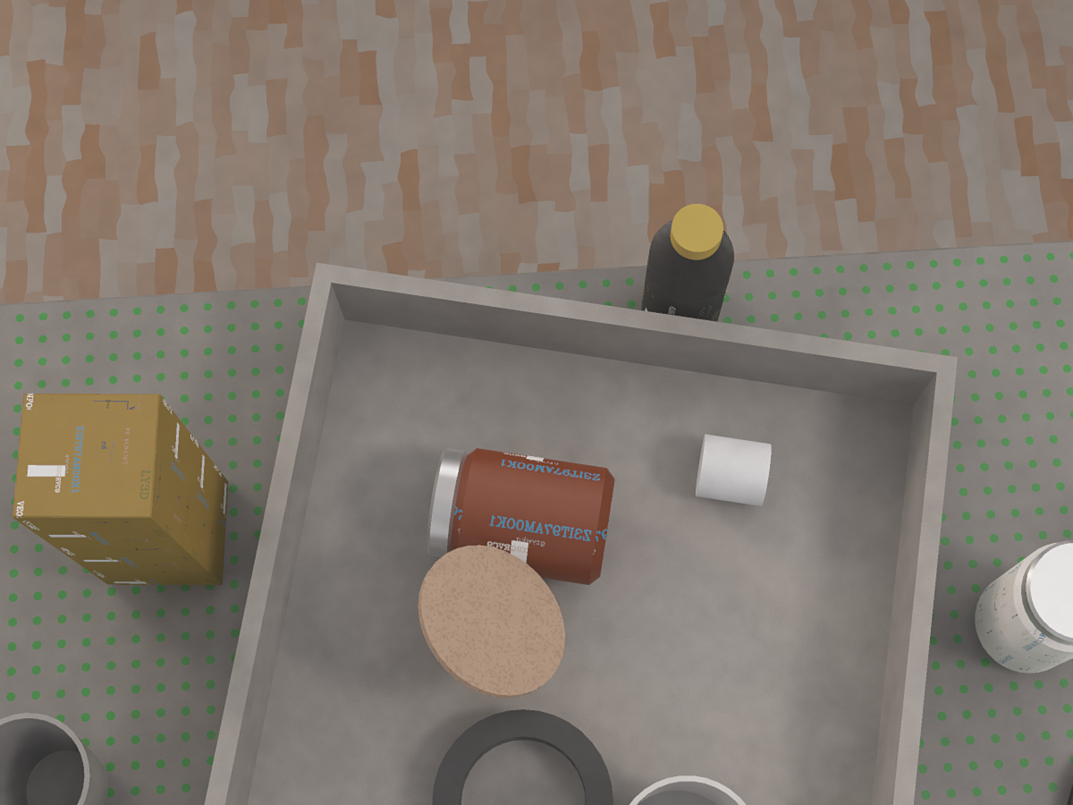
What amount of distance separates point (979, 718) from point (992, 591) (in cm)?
8.5

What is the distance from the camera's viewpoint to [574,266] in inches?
84.24

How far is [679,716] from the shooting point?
1.080 metres

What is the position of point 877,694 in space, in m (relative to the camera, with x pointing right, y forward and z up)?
(0.212, 1.082, -0.181)

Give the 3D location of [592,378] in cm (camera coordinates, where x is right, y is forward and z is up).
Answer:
(3.7, 114.0, 1.5)

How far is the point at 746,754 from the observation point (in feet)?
3.520

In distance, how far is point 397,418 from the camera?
113.4 cm

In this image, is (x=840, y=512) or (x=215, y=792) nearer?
(x=215, y=792)

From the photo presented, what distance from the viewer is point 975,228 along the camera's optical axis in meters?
2.148

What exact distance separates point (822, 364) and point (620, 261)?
106.9cm

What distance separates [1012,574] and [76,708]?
1.891 feet

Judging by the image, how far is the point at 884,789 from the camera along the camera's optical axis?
3.370ft

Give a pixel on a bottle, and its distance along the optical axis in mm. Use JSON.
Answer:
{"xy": [688, 266], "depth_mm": 1031}

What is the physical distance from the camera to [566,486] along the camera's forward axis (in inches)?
41.29

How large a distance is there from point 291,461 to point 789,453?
320mm

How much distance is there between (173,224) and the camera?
216.1cm

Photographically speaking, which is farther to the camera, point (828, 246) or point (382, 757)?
point (828, 246)

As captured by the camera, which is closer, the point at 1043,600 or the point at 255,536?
the point at 1043,600

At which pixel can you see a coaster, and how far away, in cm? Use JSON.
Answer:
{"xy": [491, 622], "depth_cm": 101.6}
